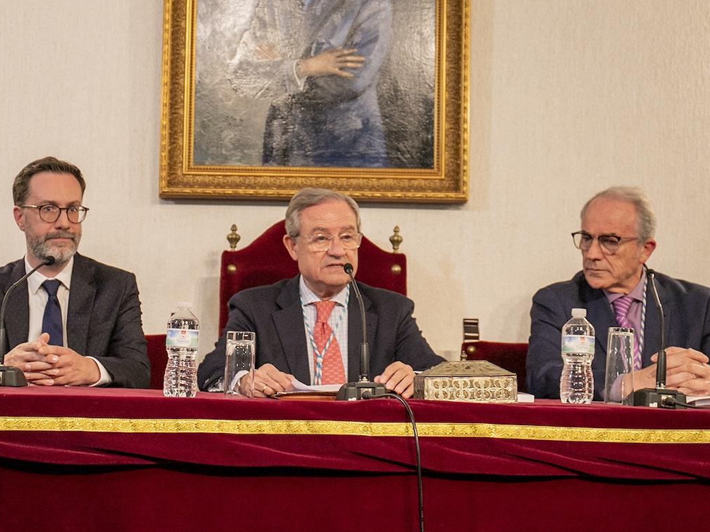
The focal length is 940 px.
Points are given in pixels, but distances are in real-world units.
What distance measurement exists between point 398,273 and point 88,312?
1.29 m

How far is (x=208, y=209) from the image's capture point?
420 centimetres

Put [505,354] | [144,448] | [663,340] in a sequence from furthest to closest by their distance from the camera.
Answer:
1. [505,354]
2. [663,340]
3. [144,448]

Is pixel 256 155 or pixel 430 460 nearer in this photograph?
pixel 430 460

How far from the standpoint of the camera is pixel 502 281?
4.24 meters

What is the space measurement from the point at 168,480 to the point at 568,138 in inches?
107

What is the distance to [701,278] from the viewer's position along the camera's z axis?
14.0 feet

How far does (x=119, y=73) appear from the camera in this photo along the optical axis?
13.7ft

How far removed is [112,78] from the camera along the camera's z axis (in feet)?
13.7

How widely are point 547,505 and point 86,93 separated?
9.46 ft

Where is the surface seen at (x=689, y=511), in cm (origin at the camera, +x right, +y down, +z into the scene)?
(79, 58, 224)

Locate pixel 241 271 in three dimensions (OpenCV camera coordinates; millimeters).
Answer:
(-475, 22, 3917)

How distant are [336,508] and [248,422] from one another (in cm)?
29

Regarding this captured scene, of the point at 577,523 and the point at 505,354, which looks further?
the point at 505,354

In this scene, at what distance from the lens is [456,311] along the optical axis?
4241mm

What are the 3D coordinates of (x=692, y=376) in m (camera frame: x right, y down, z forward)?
(1.01, 0.33, 2.81)

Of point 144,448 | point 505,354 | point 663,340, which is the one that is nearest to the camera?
point 144,448

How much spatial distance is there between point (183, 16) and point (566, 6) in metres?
1.73

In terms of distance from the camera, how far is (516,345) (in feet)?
12.6

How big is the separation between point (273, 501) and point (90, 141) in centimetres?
247

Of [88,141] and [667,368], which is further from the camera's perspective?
[88,141]

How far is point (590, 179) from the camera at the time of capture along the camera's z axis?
4.25m

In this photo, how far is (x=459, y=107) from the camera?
4.19m
